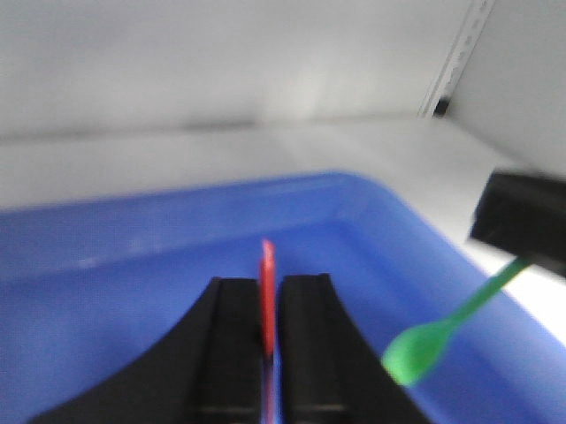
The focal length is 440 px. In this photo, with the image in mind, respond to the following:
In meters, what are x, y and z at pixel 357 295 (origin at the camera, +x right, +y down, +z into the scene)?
(0.052, 0.062, 0.268)

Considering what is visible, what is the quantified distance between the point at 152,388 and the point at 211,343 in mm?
19

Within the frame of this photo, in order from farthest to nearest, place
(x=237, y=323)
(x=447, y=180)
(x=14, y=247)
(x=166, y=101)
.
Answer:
(x=447, y=180)
(x=166, y=101)
(x=14, y=247)
(x=237, y=323)

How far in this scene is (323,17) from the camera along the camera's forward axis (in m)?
0.416

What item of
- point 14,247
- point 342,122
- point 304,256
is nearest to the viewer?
point 14,247

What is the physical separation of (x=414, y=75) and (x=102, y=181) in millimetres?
389

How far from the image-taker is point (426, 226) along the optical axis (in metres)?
0.291

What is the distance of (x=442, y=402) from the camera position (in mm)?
221

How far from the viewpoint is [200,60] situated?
1.245ft

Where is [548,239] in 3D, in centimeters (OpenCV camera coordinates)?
(7.8, 1.3, 12.5)

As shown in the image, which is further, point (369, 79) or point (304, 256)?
point (369, 79)

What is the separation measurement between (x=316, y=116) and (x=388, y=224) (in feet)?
0.706

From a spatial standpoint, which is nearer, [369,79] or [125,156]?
[125,156]

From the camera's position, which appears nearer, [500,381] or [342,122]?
[500,381]

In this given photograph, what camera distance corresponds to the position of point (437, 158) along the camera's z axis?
0.463 m

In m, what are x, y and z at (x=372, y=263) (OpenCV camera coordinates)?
(0.067, 0.047, 0.295)

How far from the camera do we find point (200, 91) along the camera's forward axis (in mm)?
397

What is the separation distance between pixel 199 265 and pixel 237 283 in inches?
6.30

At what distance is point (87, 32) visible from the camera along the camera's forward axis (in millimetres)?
322

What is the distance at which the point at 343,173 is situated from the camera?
0.325 meters

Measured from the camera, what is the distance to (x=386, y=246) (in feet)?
0.987

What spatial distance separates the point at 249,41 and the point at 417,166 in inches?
8.07

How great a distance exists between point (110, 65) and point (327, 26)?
0.680 feet
